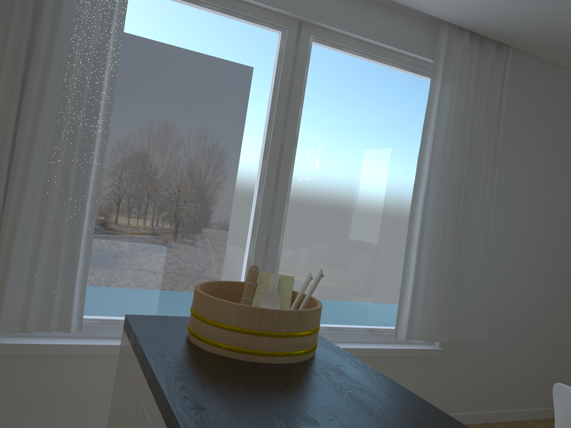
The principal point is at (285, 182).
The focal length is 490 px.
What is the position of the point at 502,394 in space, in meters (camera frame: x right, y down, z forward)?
(1.61, 1.57, 3.67)

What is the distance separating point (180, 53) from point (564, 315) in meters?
3.54

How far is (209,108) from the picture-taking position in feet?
9.10

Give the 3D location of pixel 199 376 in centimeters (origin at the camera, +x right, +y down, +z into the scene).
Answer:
(-19, 43, 110)

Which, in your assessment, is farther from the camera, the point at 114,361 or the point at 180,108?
the point at 180,108

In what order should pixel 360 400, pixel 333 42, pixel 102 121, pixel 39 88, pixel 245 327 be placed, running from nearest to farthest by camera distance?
pixel 360 400 → pixel 245 327 → pixel 39 88 → pixel 102 121 → pixel 333 42

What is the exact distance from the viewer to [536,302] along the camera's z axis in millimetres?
3804

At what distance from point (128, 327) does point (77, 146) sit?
1175 millimetres

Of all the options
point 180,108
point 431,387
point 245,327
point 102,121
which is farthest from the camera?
point 431,387

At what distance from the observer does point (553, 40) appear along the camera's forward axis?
329 cm

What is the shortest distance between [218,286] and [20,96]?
142cm

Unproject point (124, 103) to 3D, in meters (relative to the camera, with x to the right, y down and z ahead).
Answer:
(-0.84, -0.41, 2.58)

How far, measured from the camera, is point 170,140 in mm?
2685

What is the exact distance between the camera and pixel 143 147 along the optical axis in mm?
2625

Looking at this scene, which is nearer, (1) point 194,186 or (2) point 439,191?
(1) point 194,186

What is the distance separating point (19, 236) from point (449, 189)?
100.0 inches

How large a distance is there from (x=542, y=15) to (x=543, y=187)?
142cm

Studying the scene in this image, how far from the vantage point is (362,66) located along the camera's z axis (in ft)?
10.5

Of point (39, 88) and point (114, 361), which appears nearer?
point (39, 88)

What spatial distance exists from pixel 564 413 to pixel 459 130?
2037 mm

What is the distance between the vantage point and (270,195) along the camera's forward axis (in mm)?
2906

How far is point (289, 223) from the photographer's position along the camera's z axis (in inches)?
118

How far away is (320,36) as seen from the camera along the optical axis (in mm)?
3024
